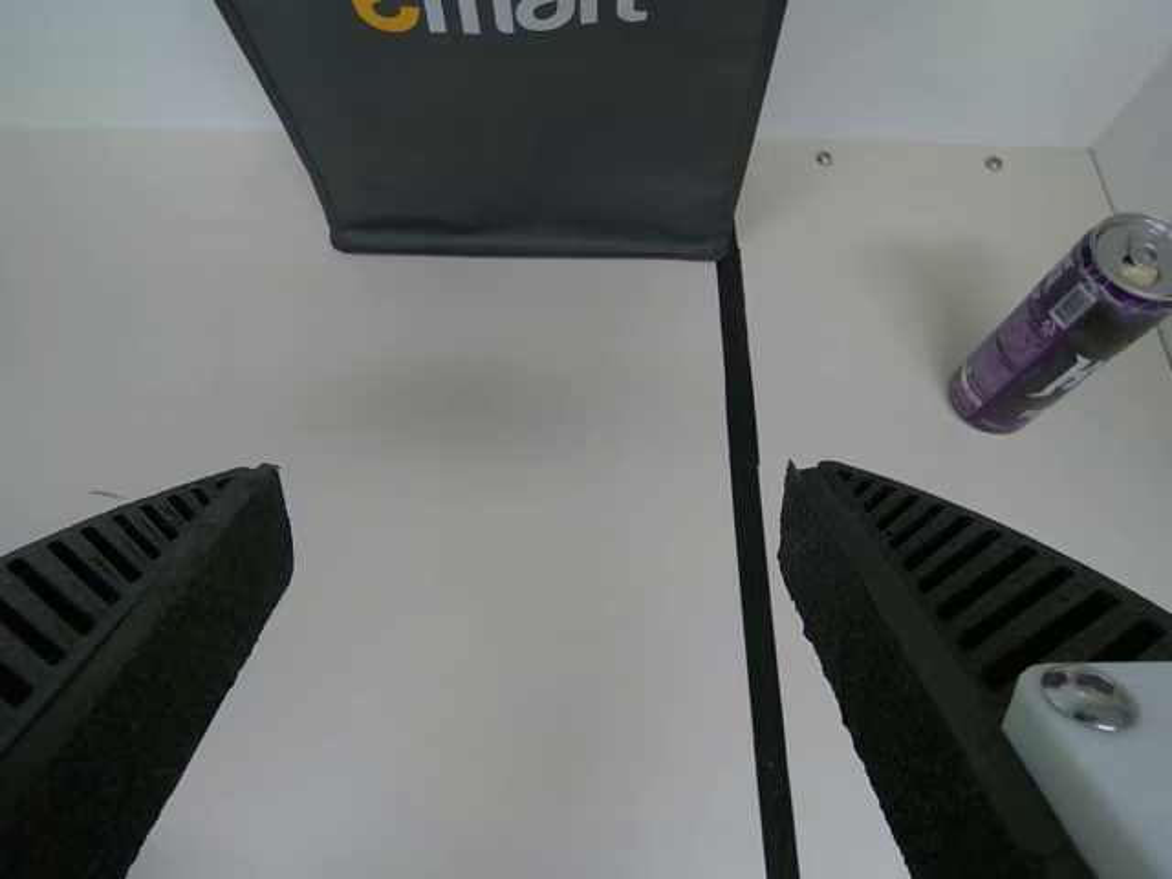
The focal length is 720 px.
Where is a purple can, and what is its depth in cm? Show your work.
Location: (1072, 330)
Edge pixels: (1037, 284), (1100, 365)
Span in the image = sqrt((1100 - 1037)^2 + (365 - 284)^2) = 103 px
True span: about 5.6 cm
Depth = focal length * true span / span in the image = 720 * 5.6 / 103 = 39.1 cm
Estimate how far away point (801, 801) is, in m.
0.386
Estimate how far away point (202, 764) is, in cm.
38.9
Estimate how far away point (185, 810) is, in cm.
38.0
